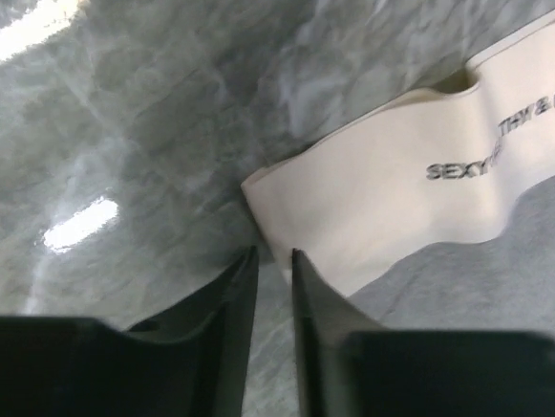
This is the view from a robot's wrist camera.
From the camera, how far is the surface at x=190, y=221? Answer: 13.7 cm
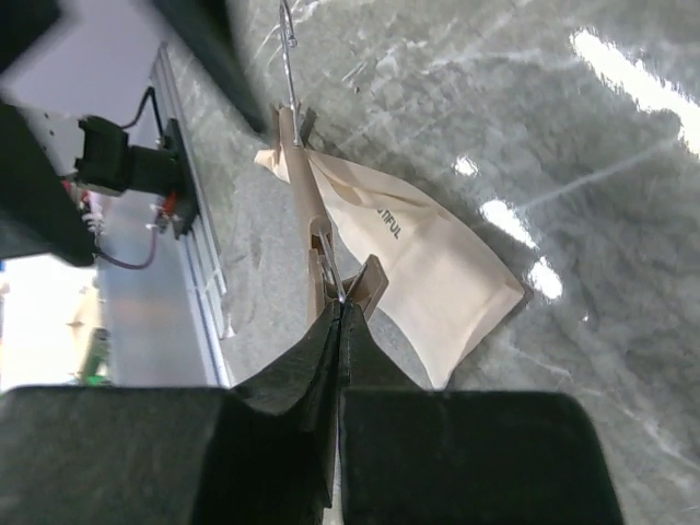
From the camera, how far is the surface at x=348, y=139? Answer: 33.2 cm
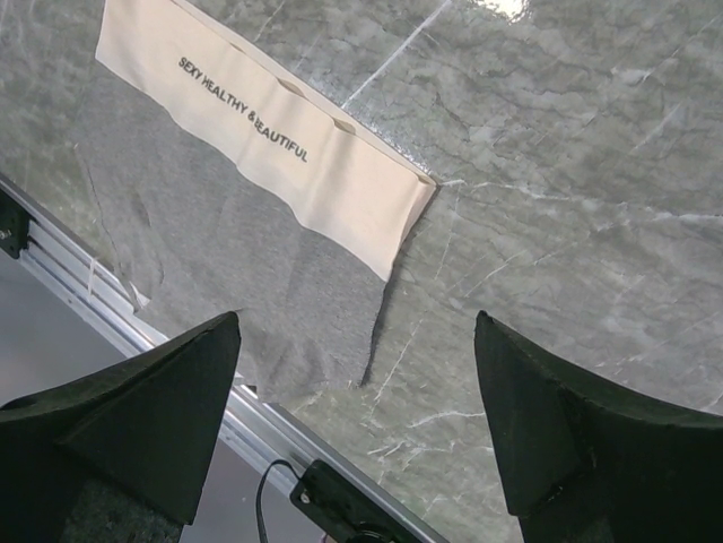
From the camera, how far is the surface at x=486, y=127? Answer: 25.3 cm
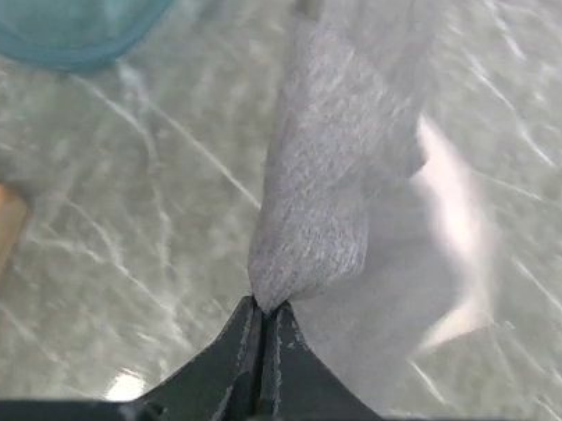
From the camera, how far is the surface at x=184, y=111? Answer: 43.5 cm
